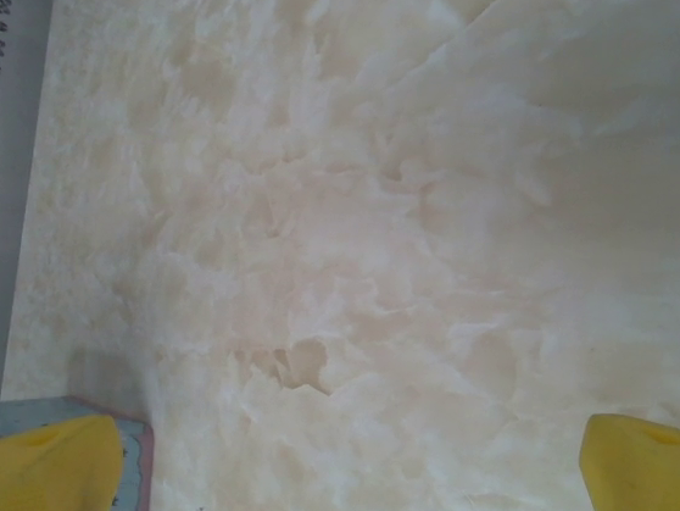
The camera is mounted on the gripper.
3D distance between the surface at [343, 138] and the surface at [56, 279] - 40 cm
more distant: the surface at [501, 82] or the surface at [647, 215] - the surface at [501, 82]
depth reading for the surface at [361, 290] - 23 cm
